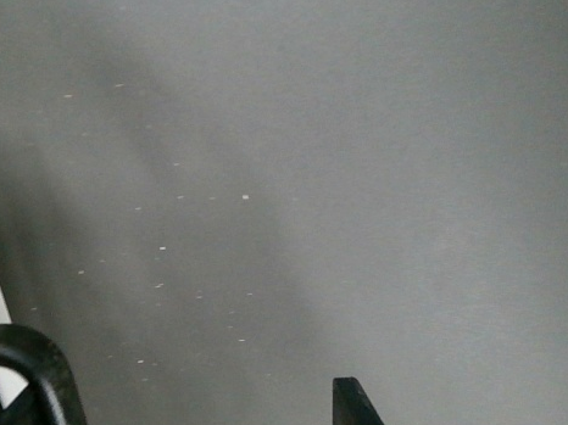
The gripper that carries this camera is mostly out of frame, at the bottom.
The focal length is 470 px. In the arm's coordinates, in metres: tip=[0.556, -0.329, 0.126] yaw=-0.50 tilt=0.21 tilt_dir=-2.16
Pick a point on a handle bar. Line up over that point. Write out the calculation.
Handle bar: pixel (59, 409)
Going straight down, the gripper lands at: (213, 270)
Offset right in the picture ~ -0.038 m
Offset up in the picture ~ 0.018 m, ignoring height (the point only appears below the landing spot because of the viewpoint)
Picture right, in the arm's axes = (cos(yaw), sin(yaw)) = (cos(-0.50), sin(-0.50)) = (0.878, -0.479)
Picture up, in the arm's axes = (-sin(yaw), cos(yaw)) = (0.479, 0.878)
Move = offset right * picture right + offset up * picture up = -0.038 * (0.878, -0.479) + 0.018 * (0.479, 0.878) = (-0.025, 0.034) m
New position = tip + move = (0.556, -0.329) + (-0.025, 0.034) = (0.531, -0.295) m
Length of the move = sqrt((-0.025)**2 + 0.034**2) = 0.042 m
Already lined up (within 0.02 m)? 0.042 >= 0.02, so no
